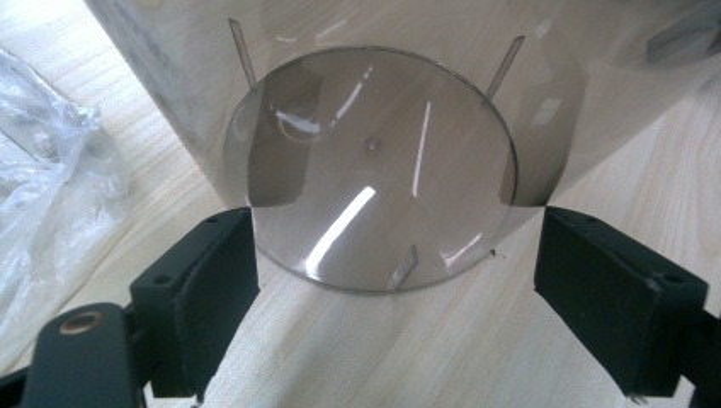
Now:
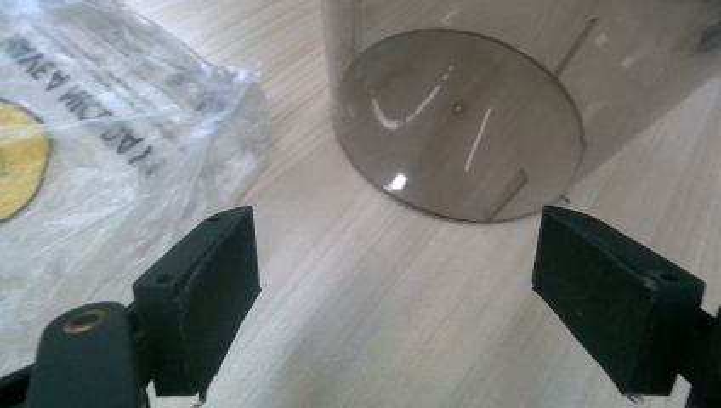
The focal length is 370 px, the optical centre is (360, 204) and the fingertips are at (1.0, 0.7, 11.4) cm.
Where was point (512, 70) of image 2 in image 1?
[438, 92]
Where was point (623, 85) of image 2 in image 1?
[562, 108]
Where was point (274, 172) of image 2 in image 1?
[138, 234]
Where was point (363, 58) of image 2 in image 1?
[260, 87]
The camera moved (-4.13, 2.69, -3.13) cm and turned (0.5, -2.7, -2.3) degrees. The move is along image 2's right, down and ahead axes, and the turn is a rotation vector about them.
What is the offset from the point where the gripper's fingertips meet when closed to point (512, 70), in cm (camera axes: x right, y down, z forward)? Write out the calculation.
Match in image 1: (438, 92)
Lens distortion: small
With the camera's turn undone = (438, 92) rotated by (-0.5, 2.7, 2.3) degrees = (461, 98)
Shift in x = 461 - 512 = -51 px
Pixels from centre = 461 - 360 = 101 px
Depth = (focal length * move right - pixels from centre * move ahead) / shift = (370 * (-4.13) - 101 * (-3.13)) / (-51) = (-1528.1 - (-316.13)) / (-51) = -1211.97 / (-51) = 23.8 cm
Right of the camera = (x - centre x) * depth / focal length = (512 - 360) * 23.8 / 370 = 9.8 cm
Down from the camera = (y - centre y) * depth / focal length = (70 - 204) * 23.8 / 370 = -8.6 cm
From the fingertips = (right, down, depth) - fingertips = (9.8, -8.6, 23.8) - (1.0, 0.7, 11.4) = (8.8, -9.3, 12.4) cm
Between the fingers? no
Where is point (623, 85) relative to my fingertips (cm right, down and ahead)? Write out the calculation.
Match in image 1: (562, 108)
Lens distortion: small
With the camera's turn undone = (562, 108) rotated by (-0.5, 2.7, 2.3) degrees = (589, 118)
Shift in x = 589 - 623 = -34 px
Pixels from centre = 589 - 360 = 229 px
Depth = (focal length * move right - pixels from centre * move ahead) / shift = (370 * (-4.13) - 229 * (-3.13)) / (-34) = (-1528.1 - (-716.77)) / (-34) = -811.33 / (-34) = 23.9 cm
Right of the camera = (x - centre x) * depth / focal length = (623 - 360) * 23.9 / 370 = 17.0 cm
Down from the camera = (y - centre y) * depth / focal length = (85 - 204) * 23.9 / 370 = -7.7 cm
From the fingertips = (right, down, depth) - fingertips = (17.0, -7.7, 23.9) - (1.0, 0.7, 11.4) = (16.0, -8.4, 12.5) cm
Between the fingers? no
